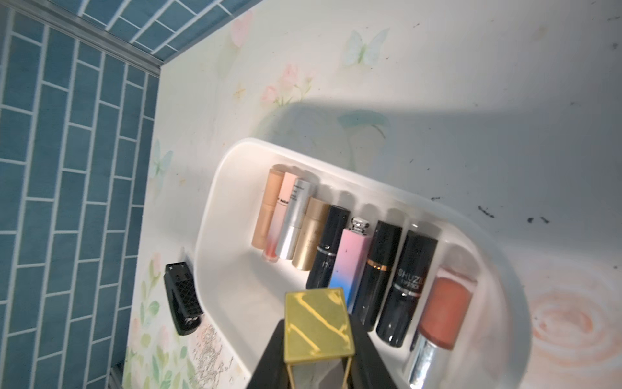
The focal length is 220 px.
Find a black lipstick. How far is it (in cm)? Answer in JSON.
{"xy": [409, 286], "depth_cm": 15.2}
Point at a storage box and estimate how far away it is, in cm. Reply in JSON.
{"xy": [228, 202], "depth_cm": 23.4}
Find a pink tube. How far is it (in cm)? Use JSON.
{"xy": [282, 204], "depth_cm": 23.0}
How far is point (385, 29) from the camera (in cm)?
20.3
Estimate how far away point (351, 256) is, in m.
0.181
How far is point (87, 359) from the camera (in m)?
0.509
